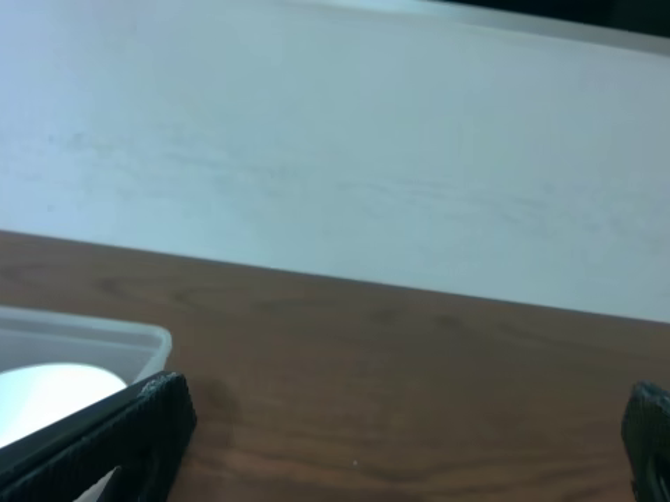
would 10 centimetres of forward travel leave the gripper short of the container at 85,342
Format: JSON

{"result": true}

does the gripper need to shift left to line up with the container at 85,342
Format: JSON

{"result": true}

